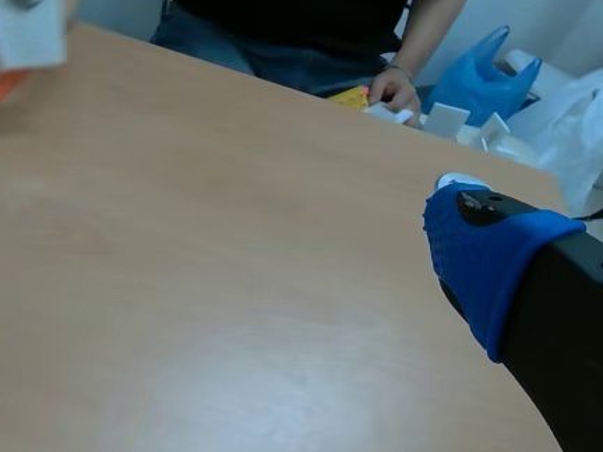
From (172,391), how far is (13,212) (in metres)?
0.184

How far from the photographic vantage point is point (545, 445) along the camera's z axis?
41.3 centimetres

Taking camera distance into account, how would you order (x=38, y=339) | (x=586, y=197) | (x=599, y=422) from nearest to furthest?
(x=599, y=422)
(x=38, y=339)
(x=586, y=197)

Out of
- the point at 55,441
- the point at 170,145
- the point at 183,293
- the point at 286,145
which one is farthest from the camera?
the point at 286,145

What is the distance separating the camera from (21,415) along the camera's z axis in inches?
12.38

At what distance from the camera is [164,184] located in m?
0.462

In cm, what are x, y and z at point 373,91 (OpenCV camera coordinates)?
(11.5, -21.8, 88.2)

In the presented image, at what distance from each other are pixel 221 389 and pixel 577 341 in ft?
1.008

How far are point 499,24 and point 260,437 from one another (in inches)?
77.71

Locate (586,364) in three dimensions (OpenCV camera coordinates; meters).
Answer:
(0.042, 0.020, 0.085)

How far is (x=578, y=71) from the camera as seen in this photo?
7.630 feet

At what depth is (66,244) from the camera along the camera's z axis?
0.395m

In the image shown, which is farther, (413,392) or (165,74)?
(165,74)

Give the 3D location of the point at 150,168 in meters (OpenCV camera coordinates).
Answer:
(-0.134, -0.051, 0.470)

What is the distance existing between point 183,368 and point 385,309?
6.72 inches

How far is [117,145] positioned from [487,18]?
1.795 m

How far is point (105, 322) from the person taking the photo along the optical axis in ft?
1.203

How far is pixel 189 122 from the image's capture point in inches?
20.64

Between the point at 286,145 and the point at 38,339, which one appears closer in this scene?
the point at 38,339

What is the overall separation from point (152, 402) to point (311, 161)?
0.283 metres

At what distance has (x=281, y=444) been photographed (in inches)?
13.94

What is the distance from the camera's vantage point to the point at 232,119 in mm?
547
